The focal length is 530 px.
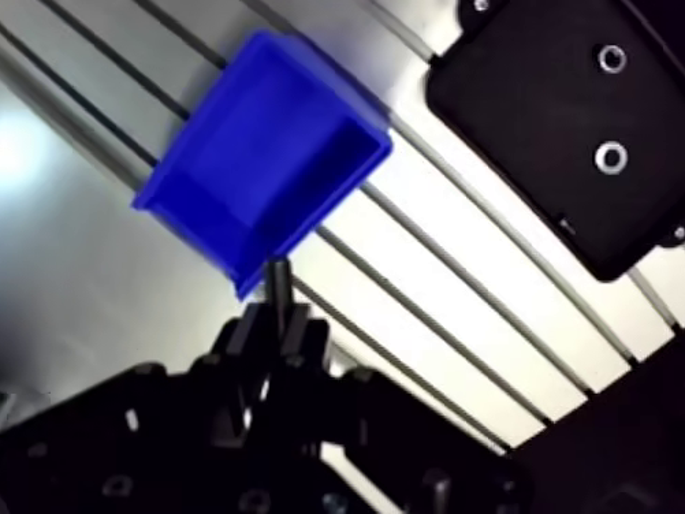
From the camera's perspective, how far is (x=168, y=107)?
0.37 metres

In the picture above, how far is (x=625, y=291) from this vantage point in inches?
14.82

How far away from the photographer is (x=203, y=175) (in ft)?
1.28

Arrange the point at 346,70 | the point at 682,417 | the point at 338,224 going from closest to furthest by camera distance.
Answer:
the point at 346,70 → the point at 338,224 → the point at 682,417

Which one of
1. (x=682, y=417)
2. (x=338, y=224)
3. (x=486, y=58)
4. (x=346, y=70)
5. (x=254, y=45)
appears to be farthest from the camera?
(x=682, y=417)

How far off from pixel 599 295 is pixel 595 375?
0.08 m

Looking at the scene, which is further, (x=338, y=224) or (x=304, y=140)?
(x=338, y=224)

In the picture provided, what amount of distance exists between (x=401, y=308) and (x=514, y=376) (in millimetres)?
120

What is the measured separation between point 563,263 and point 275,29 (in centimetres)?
27.2

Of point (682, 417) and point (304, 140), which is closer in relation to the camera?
point (304, 140)

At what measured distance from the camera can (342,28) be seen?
0.33 meters

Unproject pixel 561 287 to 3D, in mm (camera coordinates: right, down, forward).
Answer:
(173, 24, 390)

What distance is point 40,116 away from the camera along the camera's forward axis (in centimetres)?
37.8

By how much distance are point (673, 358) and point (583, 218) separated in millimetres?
1457

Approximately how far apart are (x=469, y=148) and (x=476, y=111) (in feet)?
0.09

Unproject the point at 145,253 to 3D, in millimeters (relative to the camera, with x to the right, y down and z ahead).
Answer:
(-167, -4, 422)

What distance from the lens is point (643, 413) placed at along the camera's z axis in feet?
5.14

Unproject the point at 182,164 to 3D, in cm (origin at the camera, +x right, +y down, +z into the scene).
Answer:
(-12.3, -7.1, 38.5)

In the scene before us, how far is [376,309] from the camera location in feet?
1.39

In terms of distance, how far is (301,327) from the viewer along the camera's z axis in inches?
6.24

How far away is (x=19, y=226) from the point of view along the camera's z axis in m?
0.43

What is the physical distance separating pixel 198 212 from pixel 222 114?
76 mm

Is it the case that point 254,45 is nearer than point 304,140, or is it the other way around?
point 254,45
